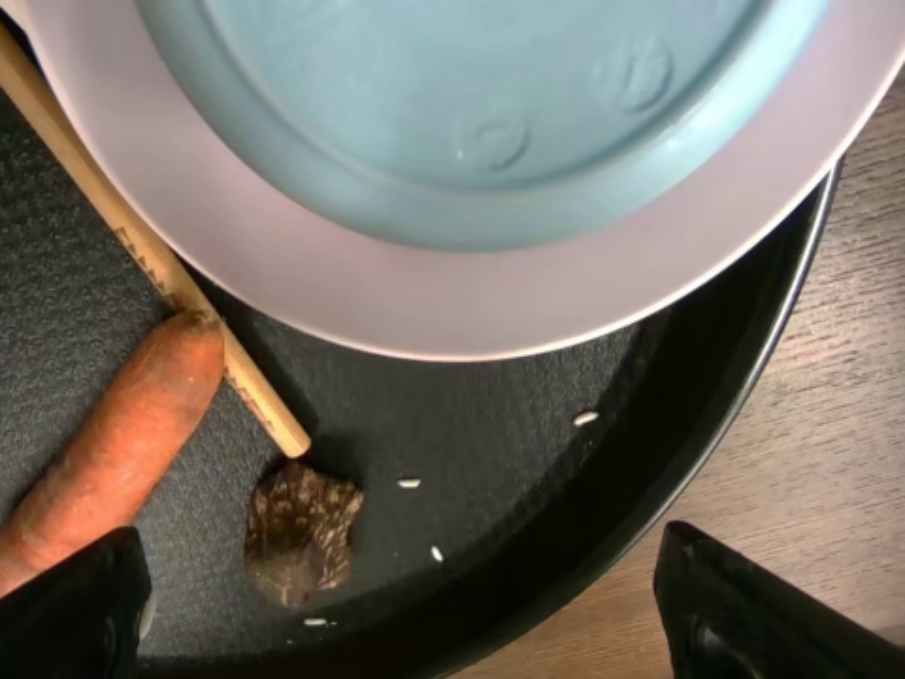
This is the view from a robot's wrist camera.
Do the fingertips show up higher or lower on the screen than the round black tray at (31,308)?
Lower.
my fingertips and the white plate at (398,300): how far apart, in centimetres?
4.2 centimetres.
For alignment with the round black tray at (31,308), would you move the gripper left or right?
Left.
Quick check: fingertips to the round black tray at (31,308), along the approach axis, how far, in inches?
2.7 inches.
